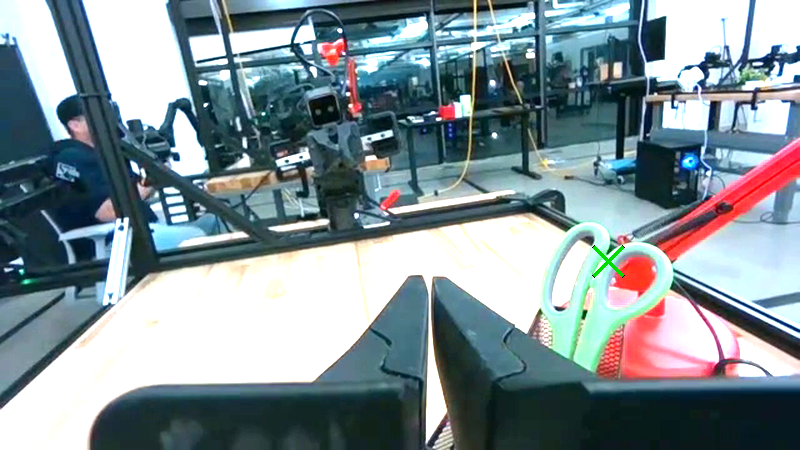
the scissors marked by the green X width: 7.8 centimeters
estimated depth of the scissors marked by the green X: 26.3 centimeters
